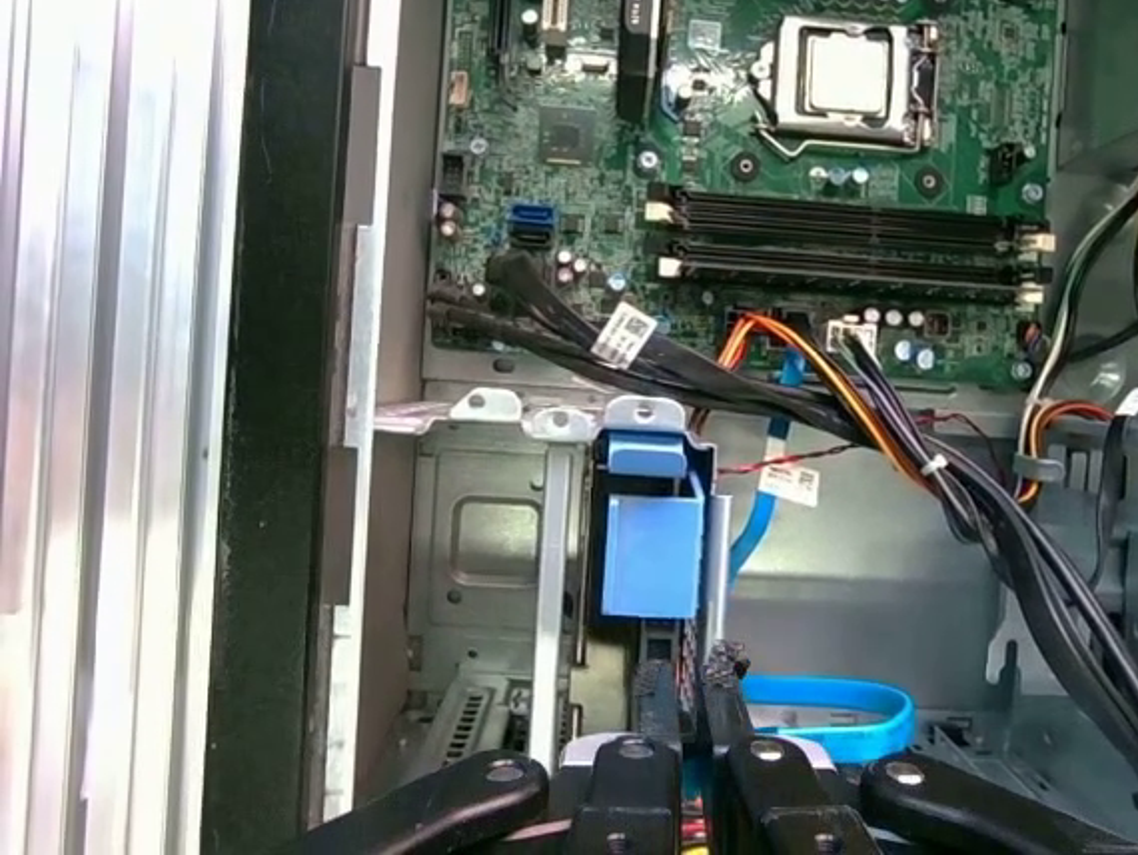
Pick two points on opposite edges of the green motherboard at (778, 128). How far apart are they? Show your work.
Actual size ≈ 24.3 cm
Opposite edges: (445, 110), (1049, 143)
Size in pixels = √((1049 − 445)² + (143 − 110)²) = 605 px
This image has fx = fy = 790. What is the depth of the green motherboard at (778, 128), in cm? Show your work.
Distance = focal length × actual size ÷ size in pixels = 790 × 24.3 ÷ 605 = 31.7 cm
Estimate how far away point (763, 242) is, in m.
0.306
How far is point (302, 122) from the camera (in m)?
0.151
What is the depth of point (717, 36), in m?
0.313
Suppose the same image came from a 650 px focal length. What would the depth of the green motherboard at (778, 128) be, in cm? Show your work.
Distance = focal length × actual size ÷ size in pixels = 650 × 24.3 ÷ 605 = 26.1 cm
